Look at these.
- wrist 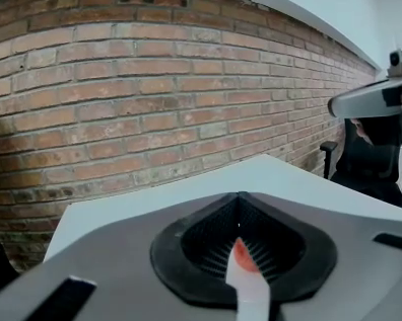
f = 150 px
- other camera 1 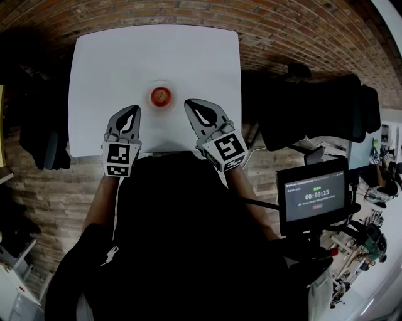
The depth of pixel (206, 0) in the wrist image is 35.2 cm.
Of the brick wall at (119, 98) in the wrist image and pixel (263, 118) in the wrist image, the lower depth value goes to the brick wall at (119, 98) in the wrist image.
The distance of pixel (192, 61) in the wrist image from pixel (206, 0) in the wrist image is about 23.9 cm.
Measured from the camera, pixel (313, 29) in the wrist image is 52.4 cm away.
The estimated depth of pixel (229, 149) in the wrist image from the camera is 59.7 cm.
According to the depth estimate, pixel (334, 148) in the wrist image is 66.6 cm from the camera.
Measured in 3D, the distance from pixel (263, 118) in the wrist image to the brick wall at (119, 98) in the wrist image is 54.5 cm.
